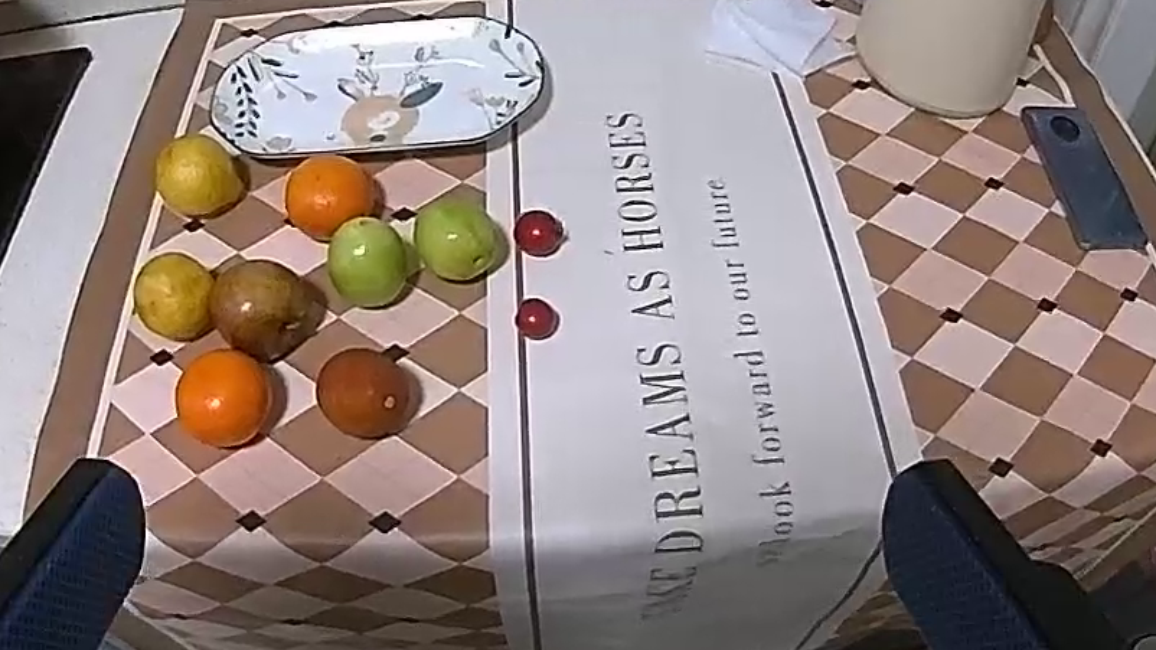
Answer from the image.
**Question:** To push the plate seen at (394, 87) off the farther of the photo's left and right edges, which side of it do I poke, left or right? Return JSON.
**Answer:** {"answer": "left"}

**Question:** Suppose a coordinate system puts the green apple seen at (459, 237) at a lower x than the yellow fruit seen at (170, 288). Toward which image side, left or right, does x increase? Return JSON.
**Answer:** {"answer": "left"}

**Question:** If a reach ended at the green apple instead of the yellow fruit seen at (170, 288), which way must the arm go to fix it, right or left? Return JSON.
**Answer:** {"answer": "left"}

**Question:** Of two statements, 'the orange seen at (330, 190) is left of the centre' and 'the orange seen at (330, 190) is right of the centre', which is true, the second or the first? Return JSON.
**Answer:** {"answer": "the first"}

